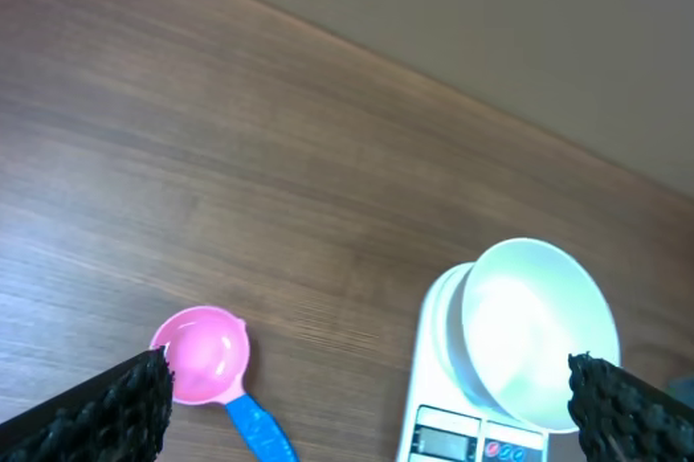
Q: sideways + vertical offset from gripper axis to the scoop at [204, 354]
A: left by 14.7 cm / down by 18.3 cm
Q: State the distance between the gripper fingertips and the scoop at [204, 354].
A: 31.1 cm
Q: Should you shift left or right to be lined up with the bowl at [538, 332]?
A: right
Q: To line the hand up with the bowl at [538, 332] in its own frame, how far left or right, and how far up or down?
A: right by 16.2 cm / down by 22.0 cm
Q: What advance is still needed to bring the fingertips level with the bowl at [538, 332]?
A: 27.5 cm
